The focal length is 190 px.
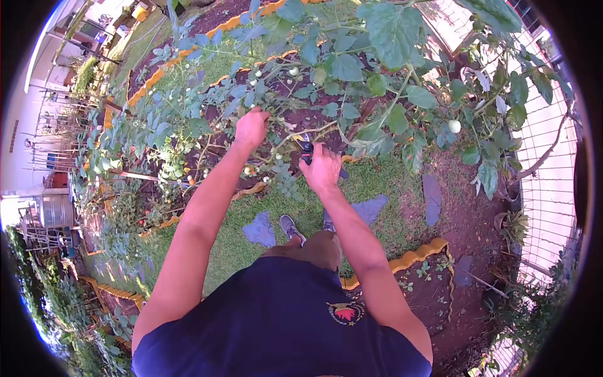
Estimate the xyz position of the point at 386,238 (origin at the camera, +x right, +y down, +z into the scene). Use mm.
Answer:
(729, 428, 1359)

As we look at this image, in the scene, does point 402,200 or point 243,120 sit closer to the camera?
point 243,120

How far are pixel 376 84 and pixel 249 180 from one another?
3.976 feet

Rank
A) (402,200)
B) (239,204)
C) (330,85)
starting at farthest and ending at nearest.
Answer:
(239,204), (402,200), (330,85)

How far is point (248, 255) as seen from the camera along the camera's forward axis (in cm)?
148.6

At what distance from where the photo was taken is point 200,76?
61.10 inches

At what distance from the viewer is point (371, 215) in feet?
4.500

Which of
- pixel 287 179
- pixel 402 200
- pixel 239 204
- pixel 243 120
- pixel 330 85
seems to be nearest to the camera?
pixel 330 85

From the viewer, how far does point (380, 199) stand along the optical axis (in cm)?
136.7

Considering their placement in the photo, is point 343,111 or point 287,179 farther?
point 287,179

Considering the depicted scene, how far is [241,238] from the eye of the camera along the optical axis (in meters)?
1.507

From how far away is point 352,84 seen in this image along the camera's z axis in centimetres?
33.7

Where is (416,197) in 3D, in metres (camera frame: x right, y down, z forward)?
(0.988, 0.100, 1.331)

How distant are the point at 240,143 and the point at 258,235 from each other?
3.724ft

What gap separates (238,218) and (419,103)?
150.9 centimetres

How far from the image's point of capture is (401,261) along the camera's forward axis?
47.92 inches

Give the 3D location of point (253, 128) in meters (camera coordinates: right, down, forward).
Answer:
(-0.102, -0.139, 0.455)

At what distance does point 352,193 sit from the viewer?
1386 mm

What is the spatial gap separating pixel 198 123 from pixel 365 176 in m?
1.187

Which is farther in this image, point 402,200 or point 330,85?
point 402,200

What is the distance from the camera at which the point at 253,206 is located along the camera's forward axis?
149.9 centimetres

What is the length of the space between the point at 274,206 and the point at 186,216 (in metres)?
1.171

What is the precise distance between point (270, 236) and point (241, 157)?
3.754 feet
